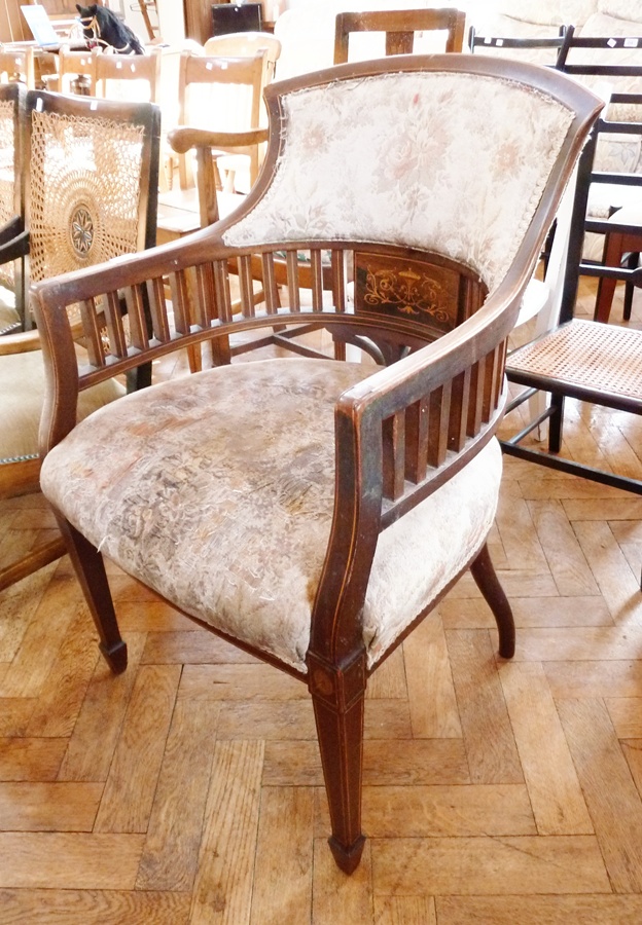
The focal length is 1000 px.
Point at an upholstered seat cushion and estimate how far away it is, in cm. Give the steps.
Position in the image: (254, 504)
Endpoints: (54, 451), (470, 556)
Apparent size = √((470 − 54)² + (556 − 451)²) = 429 px
Actual size ≈ 49.5 cm
Depth = focal length × actual size ÷ apparent size = 1000 × 49.5 ÷ 429 = 115.4 cm
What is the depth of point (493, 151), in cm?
121.2
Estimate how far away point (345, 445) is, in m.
0.927
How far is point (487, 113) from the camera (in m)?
1.221
